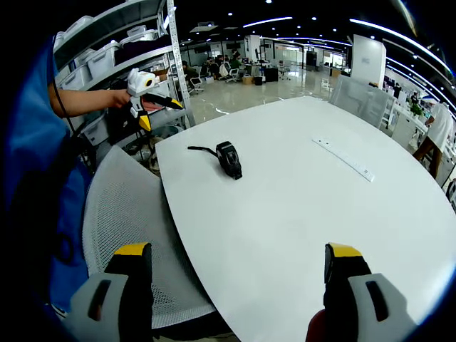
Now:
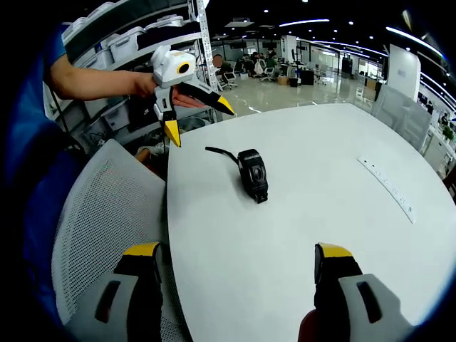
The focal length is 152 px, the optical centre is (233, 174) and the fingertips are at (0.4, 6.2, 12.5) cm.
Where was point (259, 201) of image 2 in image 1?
[236, 178]
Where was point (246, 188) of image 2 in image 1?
[226, 170]
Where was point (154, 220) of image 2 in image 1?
[158, 211]
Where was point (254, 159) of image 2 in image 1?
[228, 147]
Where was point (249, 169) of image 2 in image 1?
[226, 155]
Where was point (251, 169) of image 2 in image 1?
[228, 155]
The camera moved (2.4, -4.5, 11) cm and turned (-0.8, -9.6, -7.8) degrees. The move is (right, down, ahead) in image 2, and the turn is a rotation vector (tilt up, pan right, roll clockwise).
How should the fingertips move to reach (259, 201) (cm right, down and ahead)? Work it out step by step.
Same point in image 1: (236, 178)
Lens distortion: small
With the camera's turn undone = (236, 178) rotated by (0.8, 9.6, 7.8) degrees = (261, 178)
Parallax in y = 178 − 201 = -23 px
Pixels from centre = 178 − 174 = 4 px
Depth = (focal length × move down − pixels from centre × move ahead) ÷ parallax = (152 × (-4.5) − 4 × 11) ÷ (-23) = (-684 − 44) ÷ (-23) = -728 ÷ (-23) = 31.7 cm
Right of the camera ≈ 5.6 cm
Down from the camera ≈ 5.7 cm
From the fingertips = (right, down, depth) − fingertips = (5.6, 5.7, 31.7) − (0.4, 6.2, 12.5) = (5.2, -0.5, 19.2) cm
If I closed now, would that point be between the fingertips? no
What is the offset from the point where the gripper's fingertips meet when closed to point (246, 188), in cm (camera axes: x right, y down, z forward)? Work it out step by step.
Same point in image 1: (226, 170)
Lens distortion: small
With the camera's turn undone = (226, 170) rotated by (0.8, 9.6, 7.8) degrees = (252, 169)
Parallax in y = 169 − 188 = -19 px
Pixels from centre = 169 − 174 = -5 px
Depth = (focal length × move down − pixels from centre × move ahead) ÷ parallax = (152 × (-4.5) − (-5) × 11) ÷ (-19) = (-684 − (-55)) ÷ (-19) = -629 ÷ (-19) = 33.1 cm
Right of the camera ≈ 3.0 cm
Down from the camera ≈ 3.0 cm
From the fingertips = (right, down, depth) − fingertips = (3.0, 3.0, 33.1) − (0.4, 6.2, 12.5) = (2.6, -3.2, 20.6) cm
If I closed now, would that point be between the fingertips? no
